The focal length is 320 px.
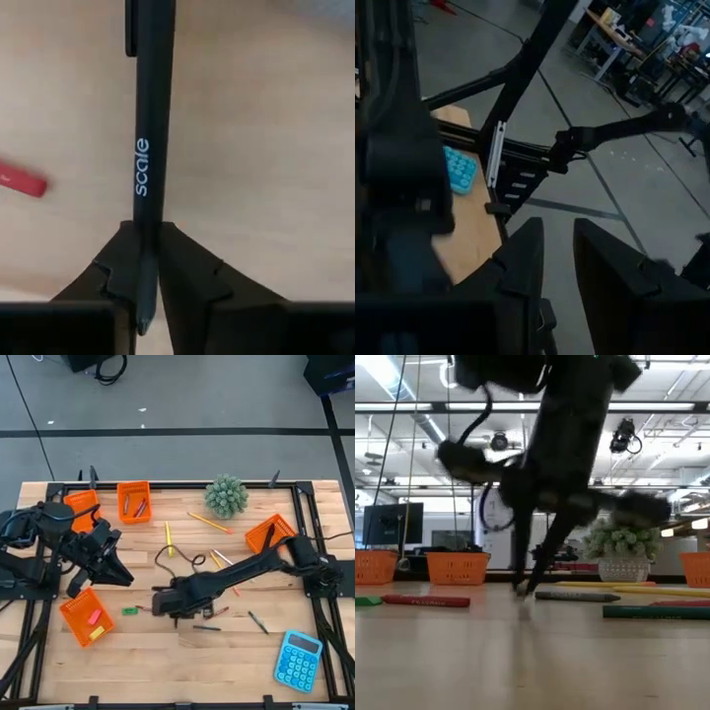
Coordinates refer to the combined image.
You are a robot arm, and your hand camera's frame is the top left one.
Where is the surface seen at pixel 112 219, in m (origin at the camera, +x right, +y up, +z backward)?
(-0.026, -0.017, -0.128)

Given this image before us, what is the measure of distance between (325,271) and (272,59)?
7.7cm

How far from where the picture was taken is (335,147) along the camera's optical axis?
4.26 inches

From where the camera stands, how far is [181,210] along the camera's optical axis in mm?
123

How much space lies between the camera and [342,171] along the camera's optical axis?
0.111m

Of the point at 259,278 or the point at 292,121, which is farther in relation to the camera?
the point at 259,278

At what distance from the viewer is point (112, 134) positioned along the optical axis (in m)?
0.114

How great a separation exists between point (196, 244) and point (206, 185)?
33mm

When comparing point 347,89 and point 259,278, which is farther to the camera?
point 259,278

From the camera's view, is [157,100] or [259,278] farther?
[259,278]

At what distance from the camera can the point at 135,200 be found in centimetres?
9.5

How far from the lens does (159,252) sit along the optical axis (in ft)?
0.324

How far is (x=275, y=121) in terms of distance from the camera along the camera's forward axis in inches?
4.21

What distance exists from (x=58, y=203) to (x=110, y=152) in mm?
34

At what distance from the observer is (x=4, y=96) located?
0.113m

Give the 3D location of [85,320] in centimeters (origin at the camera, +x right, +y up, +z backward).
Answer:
(-1.0, -1.6, -3.4)

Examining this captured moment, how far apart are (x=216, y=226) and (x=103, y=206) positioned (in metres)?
0.044

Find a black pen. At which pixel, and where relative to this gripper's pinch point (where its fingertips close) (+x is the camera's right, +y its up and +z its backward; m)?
[147, 128], offset (0.001, 0.032, 0.024)
